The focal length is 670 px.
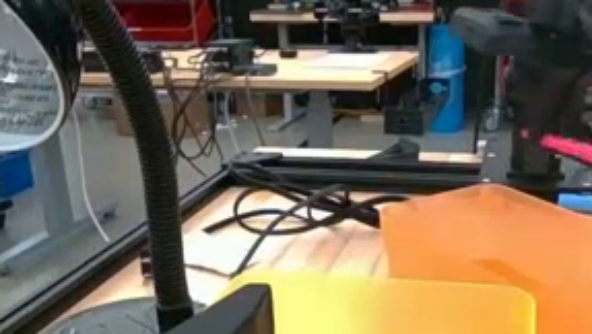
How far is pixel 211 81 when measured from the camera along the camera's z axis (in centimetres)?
213.1

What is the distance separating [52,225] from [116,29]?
2.828m

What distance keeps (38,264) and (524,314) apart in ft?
9.261

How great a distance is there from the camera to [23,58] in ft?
1.128

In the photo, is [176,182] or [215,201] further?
[215,201]

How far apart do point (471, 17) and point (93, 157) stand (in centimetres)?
384.9

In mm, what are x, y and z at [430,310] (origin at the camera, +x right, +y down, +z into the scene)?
(82, 88, 398)

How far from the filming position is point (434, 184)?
0.773 m

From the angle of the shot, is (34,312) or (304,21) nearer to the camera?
(34,312)

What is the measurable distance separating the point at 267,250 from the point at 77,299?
0.563ft

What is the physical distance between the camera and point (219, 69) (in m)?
2.188

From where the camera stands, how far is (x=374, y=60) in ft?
7.884

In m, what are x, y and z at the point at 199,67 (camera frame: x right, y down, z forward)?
(-0.305, -0.322, 2.256)

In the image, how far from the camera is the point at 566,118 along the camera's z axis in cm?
49.3

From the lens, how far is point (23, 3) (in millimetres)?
275

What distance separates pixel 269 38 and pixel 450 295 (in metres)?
4.521

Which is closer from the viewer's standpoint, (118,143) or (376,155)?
(376,155)

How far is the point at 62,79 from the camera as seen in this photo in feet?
0.994

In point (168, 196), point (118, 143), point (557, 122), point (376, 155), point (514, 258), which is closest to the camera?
point (168, 196)

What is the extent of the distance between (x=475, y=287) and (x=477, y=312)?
0.018 meters

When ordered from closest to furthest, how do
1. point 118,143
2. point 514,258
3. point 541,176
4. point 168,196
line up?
point 168,196 < point 514,258 < point 541,176 < point 118,143

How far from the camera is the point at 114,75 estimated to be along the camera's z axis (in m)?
0.402

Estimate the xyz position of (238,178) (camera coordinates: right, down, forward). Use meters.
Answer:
(-0.066, 0.015, 0.818)
